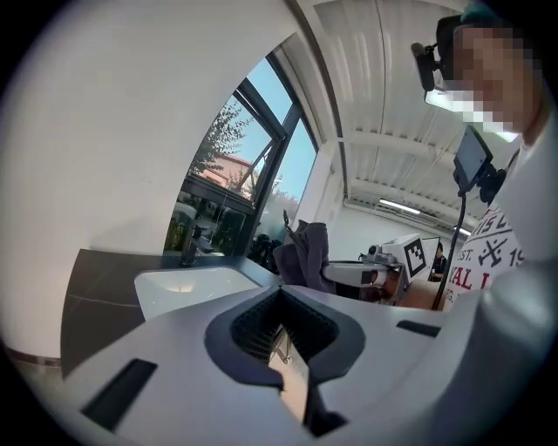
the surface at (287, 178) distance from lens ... 174 cm
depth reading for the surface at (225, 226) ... 117 cm
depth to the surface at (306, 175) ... 218 cm
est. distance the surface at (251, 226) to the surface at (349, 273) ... 115 cm
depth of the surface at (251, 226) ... 126 cm
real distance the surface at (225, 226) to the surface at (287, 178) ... 105 cm
